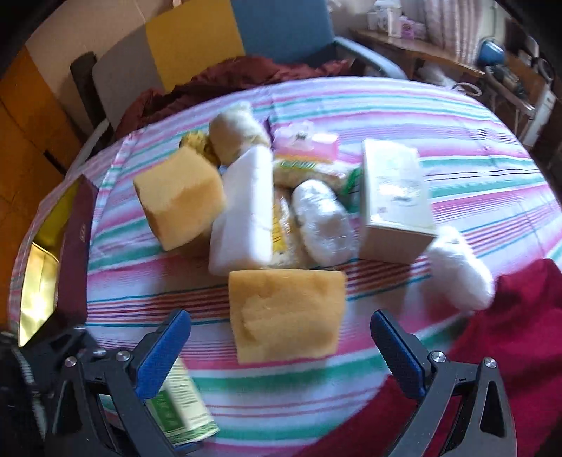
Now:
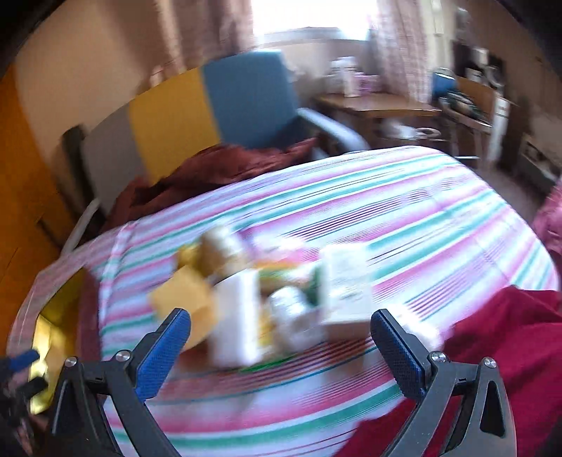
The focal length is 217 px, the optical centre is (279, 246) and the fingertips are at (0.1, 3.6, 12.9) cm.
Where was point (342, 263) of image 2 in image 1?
[388, 161]
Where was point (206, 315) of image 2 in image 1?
[207, 195]
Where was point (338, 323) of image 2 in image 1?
[386, 228]
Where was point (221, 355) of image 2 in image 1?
[224, 250]
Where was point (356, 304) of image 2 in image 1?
[407, 212]
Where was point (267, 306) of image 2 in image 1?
[288, 200]
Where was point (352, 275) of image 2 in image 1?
[402, 177]
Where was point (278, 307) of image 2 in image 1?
[303, 201]
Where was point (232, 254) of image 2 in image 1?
[247, 134]
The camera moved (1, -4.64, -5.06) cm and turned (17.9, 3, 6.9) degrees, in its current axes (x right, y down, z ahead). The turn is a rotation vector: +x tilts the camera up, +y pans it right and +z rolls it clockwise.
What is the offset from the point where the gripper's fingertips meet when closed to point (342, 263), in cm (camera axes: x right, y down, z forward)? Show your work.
Match in image 1: (388, 161)
Lens distortion: too large to triangulate
Depth ≈ 22.1 cm
Right of the camera ≈ 6.6 cm
Down from the camera ≈ 1.7 cm
From the fingertips = (right, down, depth) - fingertips = (6.6, 1.7, 22.1) - (0.1, 3.6, 12.9) = (6.5, -1.9, 9.2) cm
Between the fingers? no
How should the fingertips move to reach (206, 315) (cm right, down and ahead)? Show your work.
Match in image 1: (207, 195)
Lens distortion: too large to triangulate
Depth ≈ 18.6 cm
Right of the camera ≈ -6.8 cm
Down from the camera ≈ 6.3 cm
From the fingertips = (right, down, depth) - fingertips = (-6.8, 6.3, 18.6) - (0.1, 3.6, 12.9) = (-6.9, 2.7, 5.7) cm
Between the fingers? no
